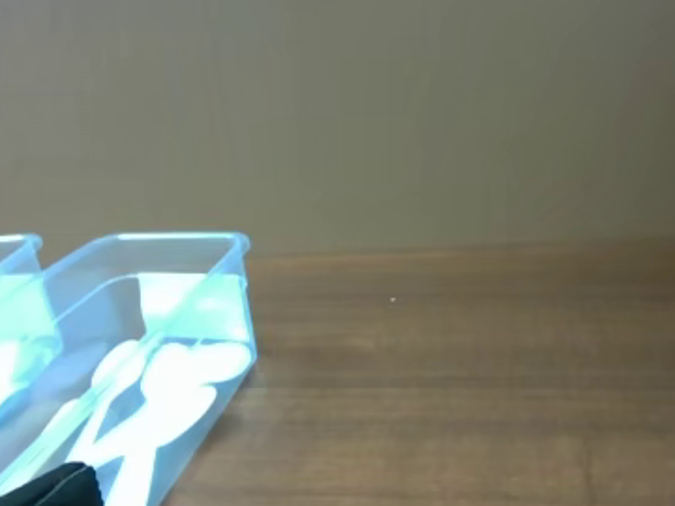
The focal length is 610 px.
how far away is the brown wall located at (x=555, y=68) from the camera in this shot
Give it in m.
0.538
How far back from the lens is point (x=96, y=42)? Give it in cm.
60.5
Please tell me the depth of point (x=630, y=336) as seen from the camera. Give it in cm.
43.2
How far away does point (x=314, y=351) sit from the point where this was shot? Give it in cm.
47.9
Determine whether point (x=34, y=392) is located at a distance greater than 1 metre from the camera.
nope
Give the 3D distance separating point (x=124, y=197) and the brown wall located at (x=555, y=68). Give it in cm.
45.4
